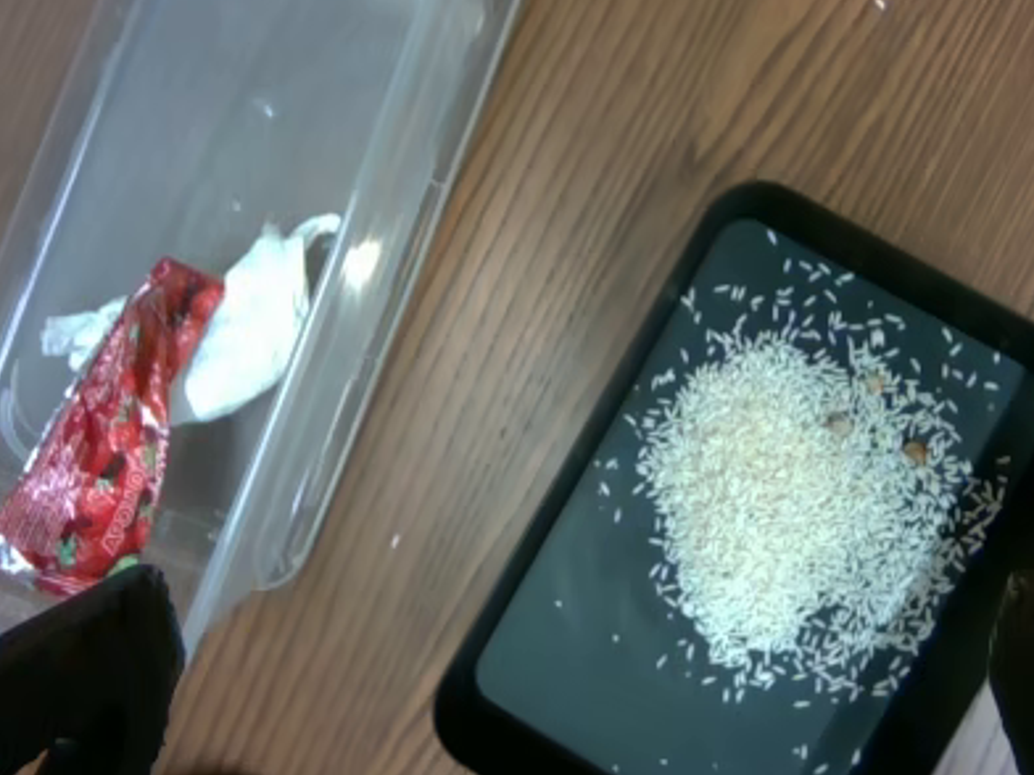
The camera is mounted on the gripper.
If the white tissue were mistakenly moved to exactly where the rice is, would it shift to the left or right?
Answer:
right
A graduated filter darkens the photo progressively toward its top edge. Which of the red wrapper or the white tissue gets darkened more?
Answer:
the white tissue
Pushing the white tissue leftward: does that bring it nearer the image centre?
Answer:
no
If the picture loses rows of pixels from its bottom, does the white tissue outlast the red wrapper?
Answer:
yes
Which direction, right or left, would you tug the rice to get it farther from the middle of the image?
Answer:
right
